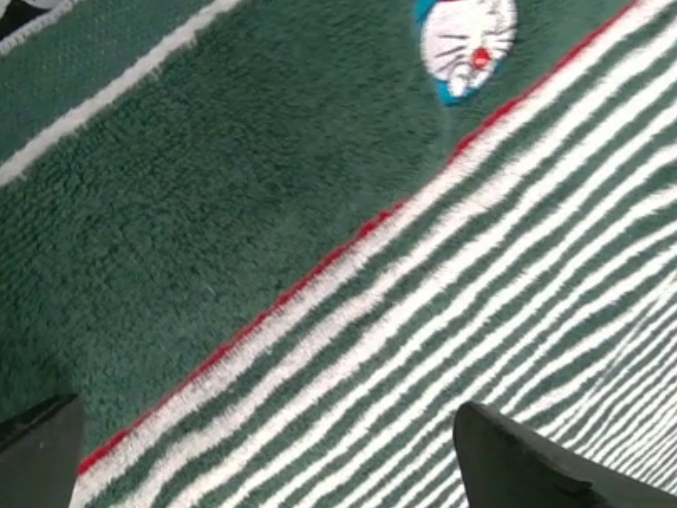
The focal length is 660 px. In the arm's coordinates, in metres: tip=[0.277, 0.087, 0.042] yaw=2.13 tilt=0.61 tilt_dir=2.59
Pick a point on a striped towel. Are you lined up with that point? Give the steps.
Striped towel: at (129, 181)
Going straight down, the gripper lands at: (203, 343)
Offset right in the image ≈ -0.015 m
Offset up in the image ≈ 0.047 m
Image right, in the arm's axes = (cos(yaw), sin(yaw)) = (cos(2.13), sin(2.13)) = (-0.531, 0.848)
Image up, in the arm's axes = (-sin(yaw), cos(yaw)) = (-0.848, -0.531)
Move = offset right · image right + offset up · image up = -0.015 · (-0.531, 0.848) + 0.047 · (-0.848, -0.531) = (-0.032, -0.038) m
New position = tip + move = (0.277, 0.087) + (-0.032, -0.038) = (0.245, 0.049) m
Distance to move = √((-0.032)² + (-0.038)²) = 0.050 m
Lined up (within 0.02 m)? 0.050 ≥ 0.02, so no
